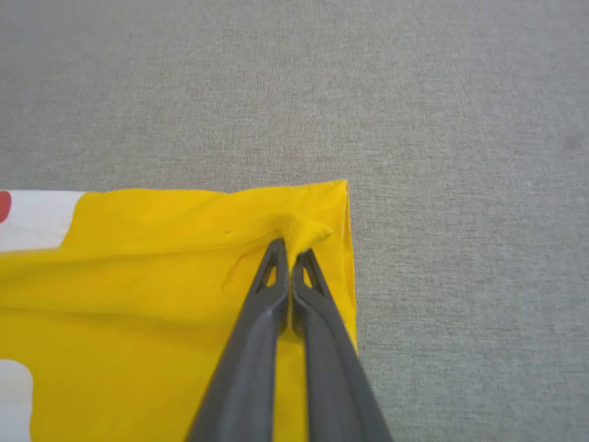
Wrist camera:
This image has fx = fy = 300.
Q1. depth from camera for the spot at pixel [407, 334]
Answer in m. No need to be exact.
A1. 0.14 meters.

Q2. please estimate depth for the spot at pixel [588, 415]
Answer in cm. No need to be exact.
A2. Close to 12 centimeters.

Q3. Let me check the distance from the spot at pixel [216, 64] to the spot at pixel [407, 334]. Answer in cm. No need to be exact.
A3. Roughly 20 centimeters.

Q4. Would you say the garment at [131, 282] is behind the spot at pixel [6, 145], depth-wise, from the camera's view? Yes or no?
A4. no

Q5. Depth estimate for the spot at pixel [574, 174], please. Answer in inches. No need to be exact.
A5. Maybe 6 inches.

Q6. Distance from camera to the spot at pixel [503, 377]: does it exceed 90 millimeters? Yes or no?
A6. yes

